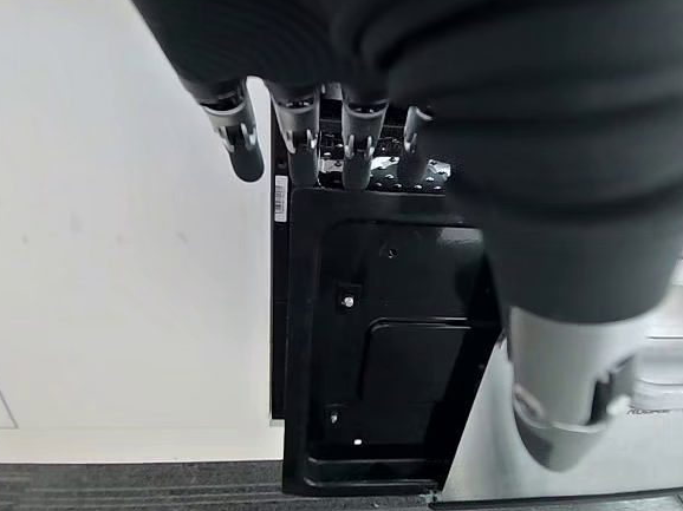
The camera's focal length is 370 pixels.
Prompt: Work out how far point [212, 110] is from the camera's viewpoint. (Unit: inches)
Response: around 4.8 inches

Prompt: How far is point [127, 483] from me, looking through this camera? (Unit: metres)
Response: around 0.593 metres

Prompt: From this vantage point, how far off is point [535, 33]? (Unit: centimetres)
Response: around 4.0 centimetres

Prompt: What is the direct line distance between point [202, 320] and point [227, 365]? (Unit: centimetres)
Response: around 8.3 centimetres

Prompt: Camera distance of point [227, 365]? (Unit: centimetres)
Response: around 54.6 centimetres

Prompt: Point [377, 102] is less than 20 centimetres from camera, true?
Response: yes

